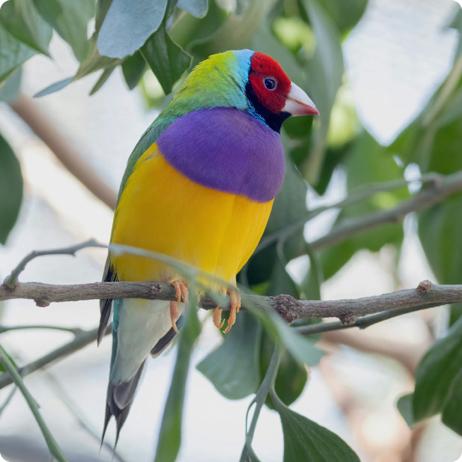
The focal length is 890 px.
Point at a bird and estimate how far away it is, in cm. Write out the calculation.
Location: (196, 202)
Endpoints: (103, 436), (259, 52)
Span in the image = sqrt((259 - 103)^2 + (436 - 52)^2) = 414 px
Real span: about 12.3 cm
Depth = focal length * real span / span in the image = 890 * 12.3 / 414 = 26.4 cm
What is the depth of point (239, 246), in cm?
26.3
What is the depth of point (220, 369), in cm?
26.9
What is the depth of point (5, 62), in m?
0.238
